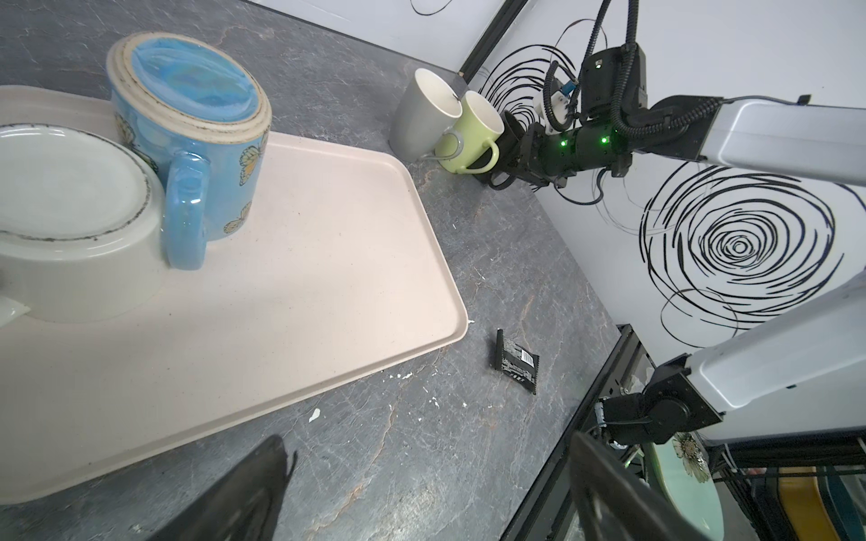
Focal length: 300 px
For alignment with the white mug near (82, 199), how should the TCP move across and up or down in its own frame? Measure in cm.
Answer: 18.2 centimetres left, then 5.0 centimetres up
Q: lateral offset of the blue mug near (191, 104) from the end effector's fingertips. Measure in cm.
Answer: 14.1 centimetres left
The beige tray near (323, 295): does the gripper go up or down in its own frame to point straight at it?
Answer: down
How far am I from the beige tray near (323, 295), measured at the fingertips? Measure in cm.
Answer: approximately 23.5 centimetres
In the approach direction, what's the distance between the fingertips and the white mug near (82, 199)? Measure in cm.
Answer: approximately 10.1 centimetres
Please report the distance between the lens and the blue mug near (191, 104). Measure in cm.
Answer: approximately 18.1 centimetres
